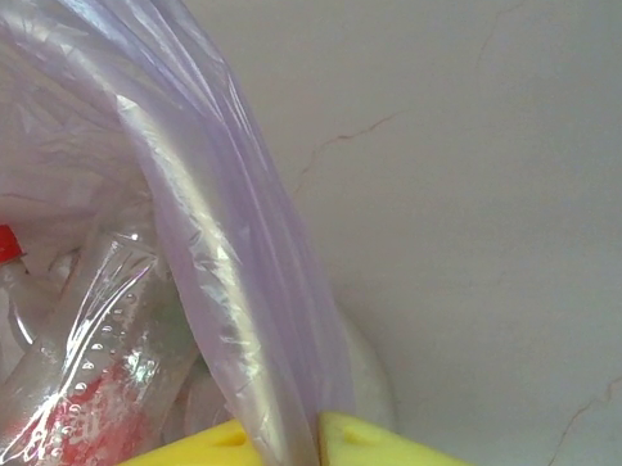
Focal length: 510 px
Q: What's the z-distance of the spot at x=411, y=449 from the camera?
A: From where the picture was taken, the spot at x=411, y=449 is about 7.5 centimeters away.
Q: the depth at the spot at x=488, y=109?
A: The spot at x=488, y=109 lies at roughly 38.9 centimeters from the camera.
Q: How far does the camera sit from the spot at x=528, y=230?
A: The distance from the camera to the spot at x=528, y=230 is 35.7 centimeters.
